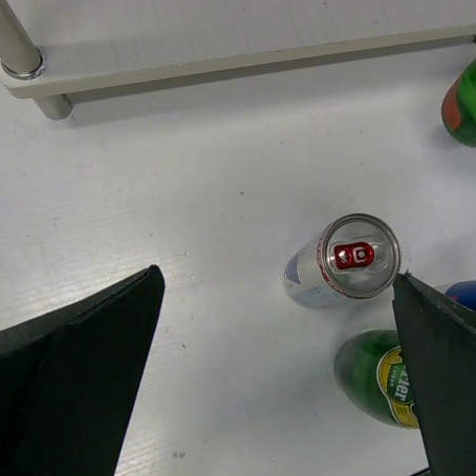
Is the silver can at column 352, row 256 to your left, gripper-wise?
nope
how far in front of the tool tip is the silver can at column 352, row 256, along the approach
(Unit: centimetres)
about 6.4 centimetres
